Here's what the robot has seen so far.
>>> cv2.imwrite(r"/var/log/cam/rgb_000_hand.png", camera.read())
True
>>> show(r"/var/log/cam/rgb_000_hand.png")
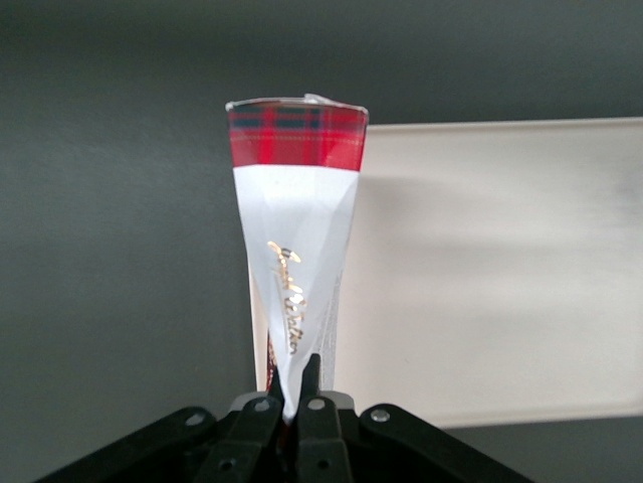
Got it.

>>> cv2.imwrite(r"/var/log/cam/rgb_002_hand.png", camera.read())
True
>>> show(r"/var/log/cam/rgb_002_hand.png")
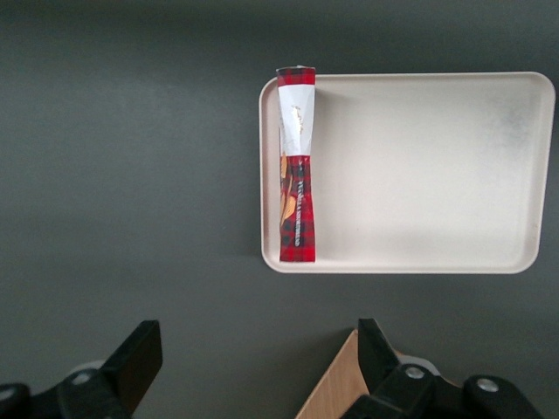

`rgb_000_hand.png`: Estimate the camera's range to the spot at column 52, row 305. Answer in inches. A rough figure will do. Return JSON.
{"value_in": 13}

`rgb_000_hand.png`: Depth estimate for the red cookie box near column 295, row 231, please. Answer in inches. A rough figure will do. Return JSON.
{"value_in": 5}

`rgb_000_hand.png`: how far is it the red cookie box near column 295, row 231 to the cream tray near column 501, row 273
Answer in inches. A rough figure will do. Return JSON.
{"value_in": 11}

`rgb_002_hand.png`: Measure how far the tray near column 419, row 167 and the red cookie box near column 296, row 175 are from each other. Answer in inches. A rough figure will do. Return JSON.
{"value_in": 8}

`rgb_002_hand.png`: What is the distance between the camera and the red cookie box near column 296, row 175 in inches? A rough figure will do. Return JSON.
{"value_in": 14}

